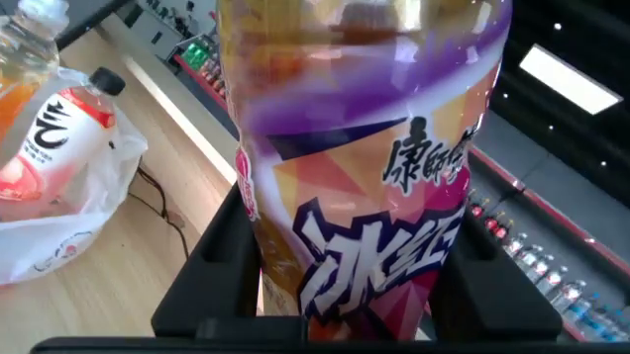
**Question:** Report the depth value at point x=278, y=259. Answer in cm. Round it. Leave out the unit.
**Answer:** 8

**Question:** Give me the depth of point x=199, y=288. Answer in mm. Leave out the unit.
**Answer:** 73

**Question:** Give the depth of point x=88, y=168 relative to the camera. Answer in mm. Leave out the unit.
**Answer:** 378

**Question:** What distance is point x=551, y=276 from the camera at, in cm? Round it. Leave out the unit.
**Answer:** 157

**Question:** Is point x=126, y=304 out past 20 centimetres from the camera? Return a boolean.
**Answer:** True

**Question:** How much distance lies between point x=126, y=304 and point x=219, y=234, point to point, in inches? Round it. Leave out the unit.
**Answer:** 15

